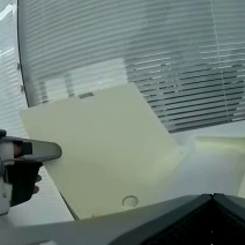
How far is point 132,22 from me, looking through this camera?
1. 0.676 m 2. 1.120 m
1. 0.676 m
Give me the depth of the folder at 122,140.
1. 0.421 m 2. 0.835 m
1. 0.421 m
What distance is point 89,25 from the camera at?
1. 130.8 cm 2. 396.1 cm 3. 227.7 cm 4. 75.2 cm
4. 75.2 cm
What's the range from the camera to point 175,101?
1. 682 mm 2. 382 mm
1. 682 mm
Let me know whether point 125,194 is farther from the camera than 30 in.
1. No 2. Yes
1. No
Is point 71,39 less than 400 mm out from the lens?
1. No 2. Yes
1. No
